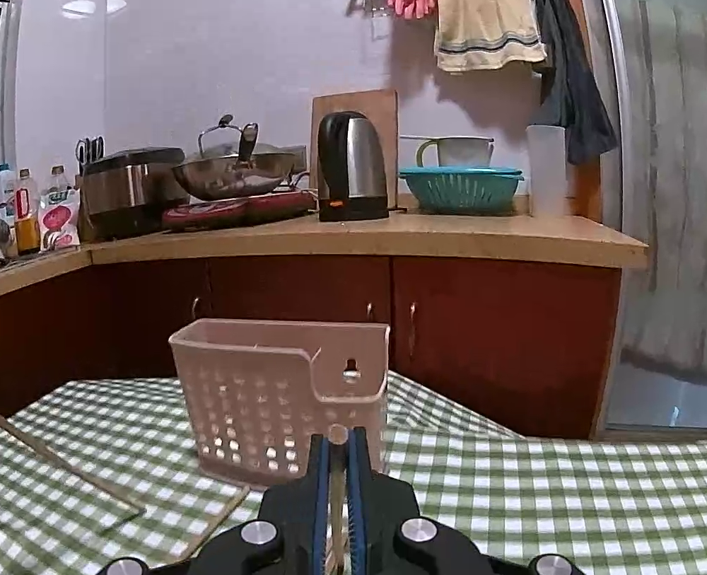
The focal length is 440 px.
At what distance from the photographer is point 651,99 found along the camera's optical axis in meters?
1.130

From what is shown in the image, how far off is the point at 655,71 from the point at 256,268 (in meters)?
1.466

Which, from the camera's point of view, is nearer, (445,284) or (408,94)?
(445,284)

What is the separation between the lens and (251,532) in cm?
7.0

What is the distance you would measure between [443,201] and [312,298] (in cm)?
39.8

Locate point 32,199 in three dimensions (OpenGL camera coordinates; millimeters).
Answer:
(-978, 305, -1054)

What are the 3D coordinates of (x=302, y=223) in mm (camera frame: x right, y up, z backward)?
(-104, 133, -894)

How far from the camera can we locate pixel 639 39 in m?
1.084

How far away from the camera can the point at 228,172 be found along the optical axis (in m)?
0.954

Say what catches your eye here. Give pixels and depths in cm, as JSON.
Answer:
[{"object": "counter", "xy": [404, 234], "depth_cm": 66.6}]

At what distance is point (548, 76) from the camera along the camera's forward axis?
3.170 ft

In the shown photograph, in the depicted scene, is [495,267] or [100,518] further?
[495,267]

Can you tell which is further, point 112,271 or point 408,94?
point 408,94

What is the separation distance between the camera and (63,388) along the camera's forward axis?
1.903ft

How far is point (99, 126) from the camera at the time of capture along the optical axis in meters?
1.487

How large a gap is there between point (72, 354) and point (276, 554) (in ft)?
3.357

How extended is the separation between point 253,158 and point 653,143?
4.212 ft

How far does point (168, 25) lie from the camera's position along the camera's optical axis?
132.0 centimetres
